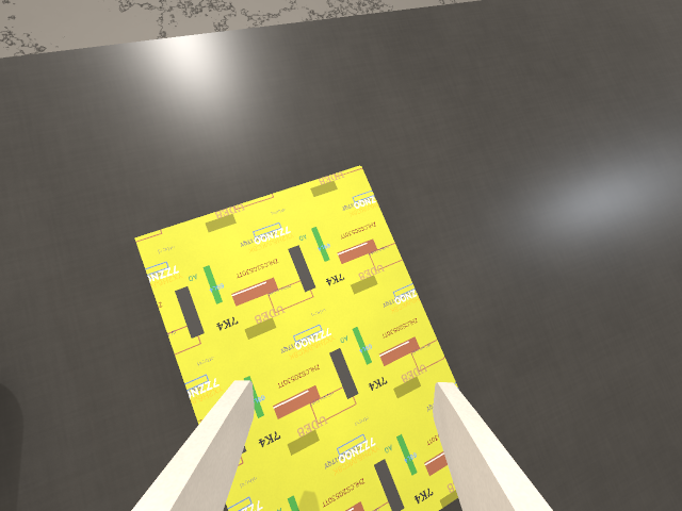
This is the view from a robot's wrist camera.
<question>For this image, is the book located at (308, 347) less than 10 cm away from the camera?
a. Yes
b. No</question>
<answer>b</answer>
<question>Judging from the image, how far is the book located at (308, 347) from point (676, 45)?
a. 25 cm
b. 46 cm
c. 13 cm</question>
<answer>b</answer>
<question>Tell me the distance between point (146, 166) and point (29, 232).
a. 13 cm
b. 7 cm</question>
<answer>b</answer>
<question>Can you tell me which is farther away, point (676, 45) or point (34, 75)?
a. point (34, 75)
b. point (676, 45)</question>
<answer>b</answer>
<question>point (573, 423) vs point (29, 232), which is further away
a. point (573, 423)
b. point (29, 232)</question>
<answer>a</answer>
